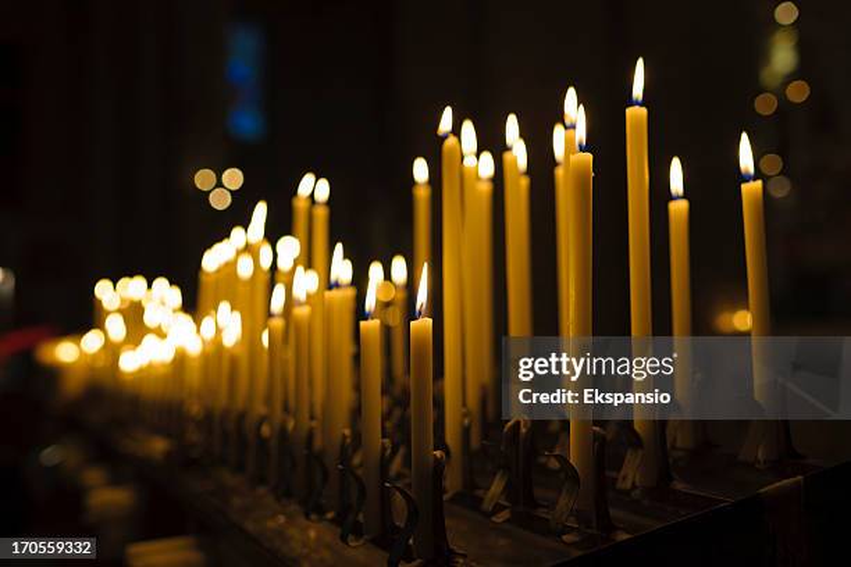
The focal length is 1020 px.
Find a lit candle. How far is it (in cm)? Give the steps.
Position in the image: (638, 274)
Edges: (638, 61), (647, 482)
Span in pixels = √((647 − 638)² + (482 − 61)²) = 421 px
Actual span ≈ 24.0 cm
Distance from the camera = focal length × actual span ÷ span in pixels = 1020 × 24.0 ÷ 421 = 58.1 cm
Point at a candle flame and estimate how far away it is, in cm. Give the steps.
Position in the image: (423, 291)
Edges: (419, 317), (426, 261)
Span in pixels = √((426 − 419)² + (317 − 261)²) = 56 px
Actual span ≈ 3.1 cm
Distance from the camera = focal length × actual span ÷ span in pixels = 1020 × 3.1 ÷ 56 = 56.5 cm
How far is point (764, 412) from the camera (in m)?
0.61
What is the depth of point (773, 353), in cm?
61.4
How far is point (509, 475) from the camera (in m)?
0.59
